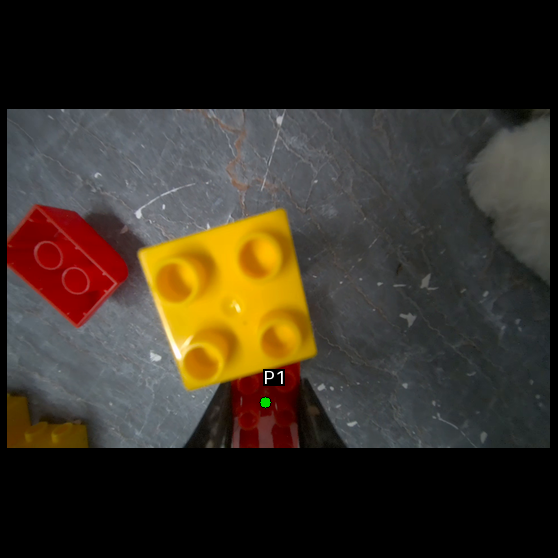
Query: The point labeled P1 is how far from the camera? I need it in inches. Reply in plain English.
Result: In this image, the depth of the point labeled P1 is roughly 3.2 inches.
